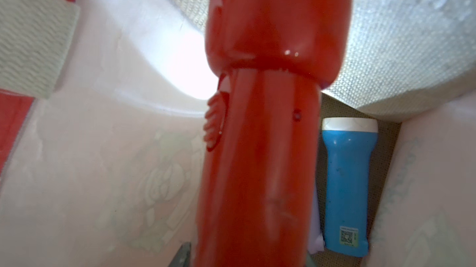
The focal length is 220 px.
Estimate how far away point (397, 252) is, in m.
0.16
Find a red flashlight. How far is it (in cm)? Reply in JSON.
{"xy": [261, 135], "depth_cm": 5.9}
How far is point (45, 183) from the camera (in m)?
0.11
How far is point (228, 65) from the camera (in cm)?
6.4
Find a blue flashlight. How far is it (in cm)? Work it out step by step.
Pixel: (347, 190)
Opposite edges: (350, 117), (350, 255)
Apparent size = 255 - 117 = 138 px
True size ≈ 11.4 cm
Depth = focal length × true size / apparent size = 220 × 11.4 / 138 = 18.2 cm
